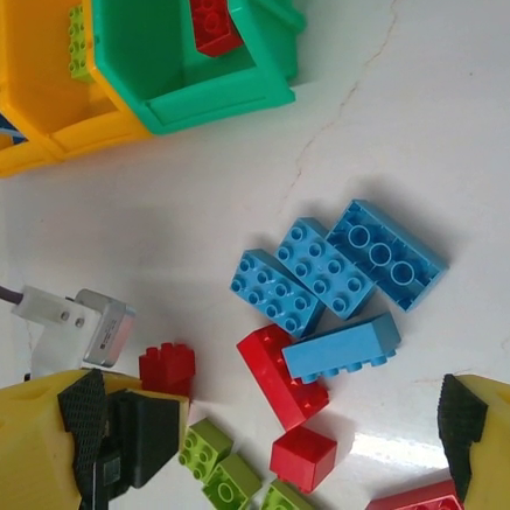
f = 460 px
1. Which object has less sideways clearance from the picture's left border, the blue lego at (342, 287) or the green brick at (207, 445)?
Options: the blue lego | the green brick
the green brick
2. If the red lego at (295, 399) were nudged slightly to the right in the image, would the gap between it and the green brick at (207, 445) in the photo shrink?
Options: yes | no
no
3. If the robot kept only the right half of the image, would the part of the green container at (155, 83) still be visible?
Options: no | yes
no
